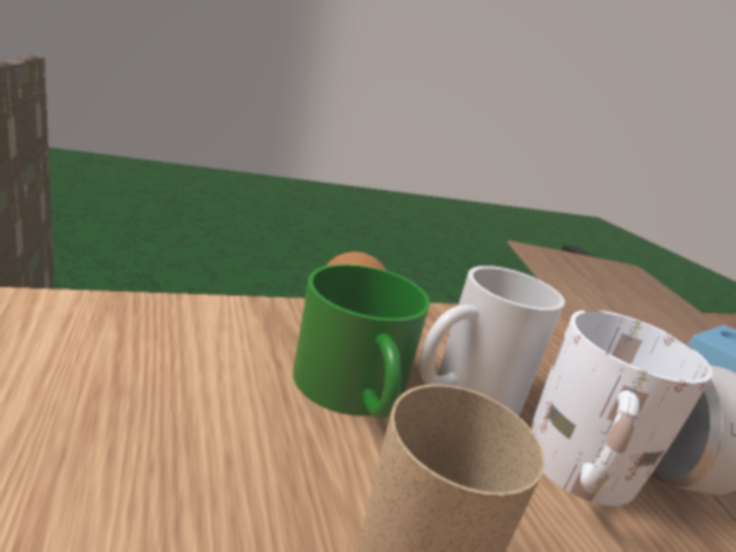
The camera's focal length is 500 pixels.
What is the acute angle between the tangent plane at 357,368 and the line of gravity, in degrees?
0 degrees
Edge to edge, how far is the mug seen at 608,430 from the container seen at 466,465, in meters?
0.071 m
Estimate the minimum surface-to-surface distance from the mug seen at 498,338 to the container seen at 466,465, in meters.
0.086 m
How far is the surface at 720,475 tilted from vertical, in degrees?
7 degrees
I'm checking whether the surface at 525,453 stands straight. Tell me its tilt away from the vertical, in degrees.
0 degrees
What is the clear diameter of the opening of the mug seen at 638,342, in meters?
0.078 m
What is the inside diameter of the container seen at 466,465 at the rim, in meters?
0.063 m
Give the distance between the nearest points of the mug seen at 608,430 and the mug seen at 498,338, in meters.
0.009 m
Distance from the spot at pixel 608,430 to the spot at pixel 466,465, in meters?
0.101 m
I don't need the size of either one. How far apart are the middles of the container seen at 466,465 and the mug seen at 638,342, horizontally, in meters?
0.164 m
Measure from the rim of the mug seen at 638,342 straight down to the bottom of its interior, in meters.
0.096 m
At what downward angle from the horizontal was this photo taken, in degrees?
23 degrees
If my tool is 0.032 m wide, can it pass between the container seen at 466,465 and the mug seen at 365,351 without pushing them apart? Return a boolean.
true
